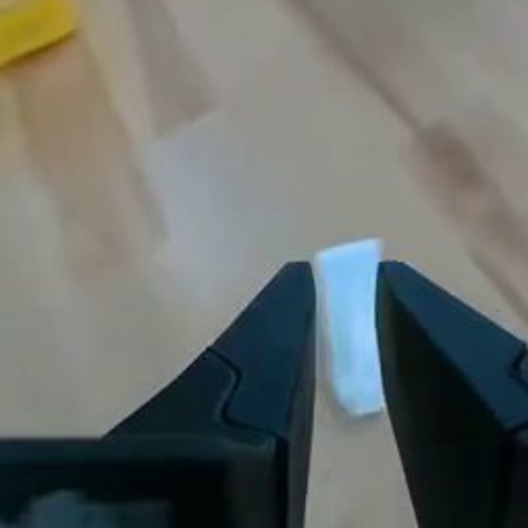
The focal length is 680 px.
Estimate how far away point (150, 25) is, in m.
0.34
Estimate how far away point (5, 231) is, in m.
0.28
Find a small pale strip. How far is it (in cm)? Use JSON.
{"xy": [348, 325], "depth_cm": 22.4}
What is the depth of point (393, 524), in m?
0.19
